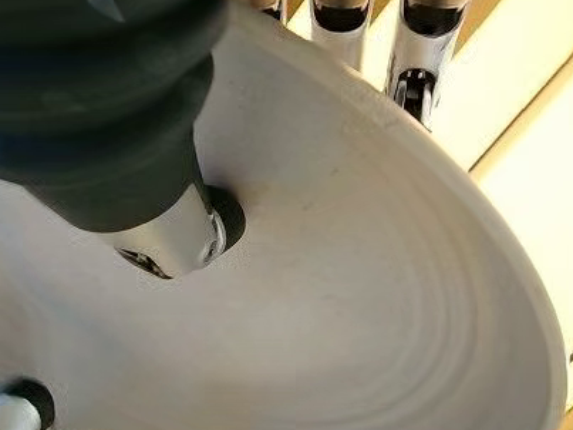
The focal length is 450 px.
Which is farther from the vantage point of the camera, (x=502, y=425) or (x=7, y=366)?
(x=7, y=366)

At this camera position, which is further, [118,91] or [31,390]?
[31,390]

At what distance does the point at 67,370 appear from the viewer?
19.6 cm

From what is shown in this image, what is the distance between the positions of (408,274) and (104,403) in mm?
158

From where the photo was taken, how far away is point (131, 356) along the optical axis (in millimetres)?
192

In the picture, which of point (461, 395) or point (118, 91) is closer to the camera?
point (118, 91)

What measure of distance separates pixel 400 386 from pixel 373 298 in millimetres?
39

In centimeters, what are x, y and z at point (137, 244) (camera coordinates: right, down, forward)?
(-2.7, 0.5, 7.9)

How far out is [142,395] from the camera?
7.87 inches

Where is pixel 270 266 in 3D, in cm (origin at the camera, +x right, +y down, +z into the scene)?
(-0.5, 1.6, 14.2)

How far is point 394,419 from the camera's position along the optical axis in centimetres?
16.0

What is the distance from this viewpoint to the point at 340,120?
0.085m

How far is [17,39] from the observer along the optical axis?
0.046m

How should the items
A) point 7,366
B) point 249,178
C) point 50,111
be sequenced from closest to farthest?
point 50,111 < point 249,178 < point 7,366

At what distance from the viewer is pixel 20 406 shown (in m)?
0.188

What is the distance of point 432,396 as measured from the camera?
14.4 centimetres

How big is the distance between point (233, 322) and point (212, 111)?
92 mm

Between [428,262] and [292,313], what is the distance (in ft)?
0.192

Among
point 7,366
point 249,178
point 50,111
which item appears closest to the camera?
point 50,111

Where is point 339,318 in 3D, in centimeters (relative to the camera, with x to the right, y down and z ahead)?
(1.7, 3.4, 14.7)

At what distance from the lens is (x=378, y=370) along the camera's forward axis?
0.154 m

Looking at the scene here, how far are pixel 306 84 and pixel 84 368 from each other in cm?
17.3

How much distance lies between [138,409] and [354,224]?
0.149 metres
